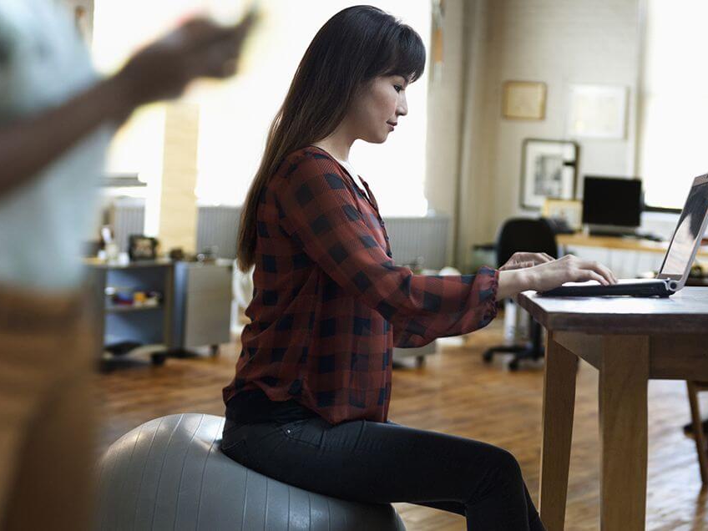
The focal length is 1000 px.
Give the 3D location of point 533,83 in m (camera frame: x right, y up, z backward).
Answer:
(1.65, 1.68, -9.23)

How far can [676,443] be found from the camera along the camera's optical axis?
4.36 m

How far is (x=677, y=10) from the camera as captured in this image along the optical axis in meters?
8.78

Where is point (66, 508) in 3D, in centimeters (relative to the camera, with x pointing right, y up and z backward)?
(-12, -10, -41)

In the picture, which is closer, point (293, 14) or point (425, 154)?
point (293, 14)

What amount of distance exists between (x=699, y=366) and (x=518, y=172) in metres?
7.88

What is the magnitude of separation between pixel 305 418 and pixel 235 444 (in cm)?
14

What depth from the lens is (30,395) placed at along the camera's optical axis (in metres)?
0.39

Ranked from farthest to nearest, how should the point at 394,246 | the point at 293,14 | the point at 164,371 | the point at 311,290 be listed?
the point at 394,246
the point at 164,371
the point at 311,290
the point at 293,14

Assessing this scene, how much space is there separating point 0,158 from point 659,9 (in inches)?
362

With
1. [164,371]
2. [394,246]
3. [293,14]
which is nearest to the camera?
[293,14]

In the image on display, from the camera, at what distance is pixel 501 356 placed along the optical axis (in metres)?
6.49

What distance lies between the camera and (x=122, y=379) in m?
5.12

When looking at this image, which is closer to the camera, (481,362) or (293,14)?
(293,14)

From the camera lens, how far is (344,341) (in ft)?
5.25

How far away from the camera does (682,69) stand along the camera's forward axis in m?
8.80

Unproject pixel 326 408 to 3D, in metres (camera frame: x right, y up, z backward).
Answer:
(-0.04, -0.23, -1.58)

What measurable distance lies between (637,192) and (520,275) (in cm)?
551

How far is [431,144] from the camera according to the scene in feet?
29.9

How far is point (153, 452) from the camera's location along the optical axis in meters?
1.68

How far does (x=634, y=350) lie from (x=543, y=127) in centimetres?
788

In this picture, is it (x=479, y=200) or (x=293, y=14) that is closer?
(x=293, y=14)

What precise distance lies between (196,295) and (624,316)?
4479 millimetres
